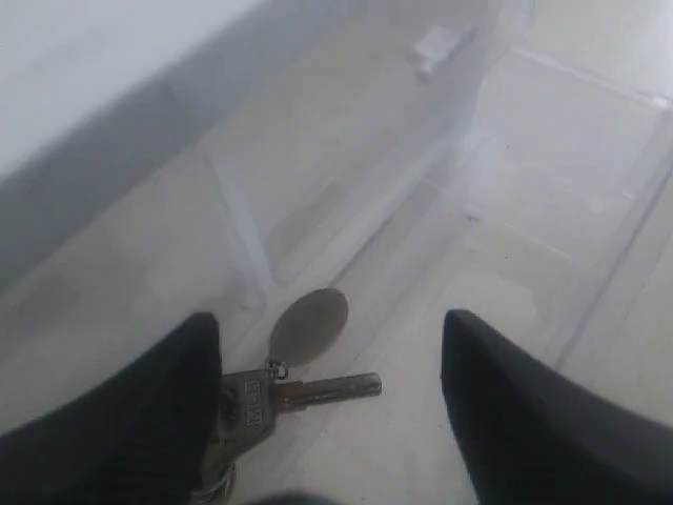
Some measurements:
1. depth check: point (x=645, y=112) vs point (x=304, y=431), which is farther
Point (x=645, y=112).
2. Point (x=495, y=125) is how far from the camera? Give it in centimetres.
39 cm.
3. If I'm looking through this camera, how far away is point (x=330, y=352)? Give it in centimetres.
30 cm.
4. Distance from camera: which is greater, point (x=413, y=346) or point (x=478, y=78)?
Point (x=478, y=78).
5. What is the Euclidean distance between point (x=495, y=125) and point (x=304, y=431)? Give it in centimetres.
26 cm.
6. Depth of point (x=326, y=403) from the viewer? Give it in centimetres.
28 cm.
